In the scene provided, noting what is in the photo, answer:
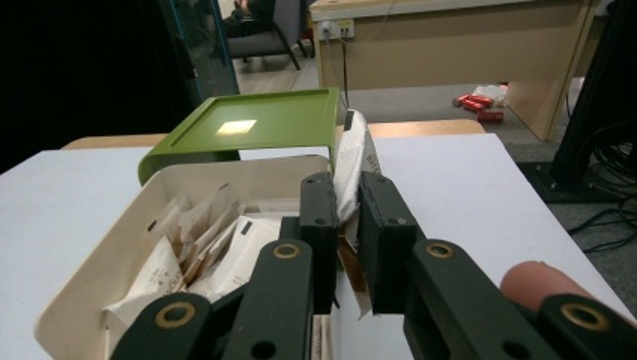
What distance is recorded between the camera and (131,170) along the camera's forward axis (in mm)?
497

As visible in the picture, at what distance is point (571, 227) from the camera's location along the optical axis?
1.192 m

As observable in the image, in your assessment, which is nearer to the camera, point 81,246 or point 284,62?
point 81,246

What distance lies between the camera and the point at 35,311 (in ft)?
0.960

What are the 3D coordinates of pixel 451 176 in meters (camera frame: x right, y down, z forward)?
(0.161, -0.004, 0.394)

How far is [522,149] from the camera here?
5.409ft

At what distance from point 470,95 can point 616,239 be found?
1.351 m

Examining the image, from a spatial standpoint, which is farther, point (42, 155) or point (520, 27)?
point (520, 27)

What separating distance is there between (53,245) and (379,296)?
43.1 cm

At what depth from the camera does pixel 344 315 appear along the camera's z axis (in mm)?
256

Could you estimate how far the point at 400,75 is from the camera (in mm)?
1594

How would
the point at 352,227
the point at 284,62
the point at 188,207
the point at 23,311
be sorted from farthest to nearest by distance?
the point at 284,62 > the point at 23,311 > the point at 188,207 > the point at 352,227

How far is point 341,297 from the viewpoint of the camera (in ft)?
0.884

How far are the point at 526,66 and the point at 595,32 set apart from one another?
0.284 meters

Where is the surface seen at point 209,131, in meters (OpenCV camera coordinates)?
(-0.088, -0.040, 0.267)

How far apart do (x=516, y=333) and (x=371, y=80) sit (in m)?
1.663

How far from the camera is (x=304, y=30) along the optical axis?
362.3 centimetres
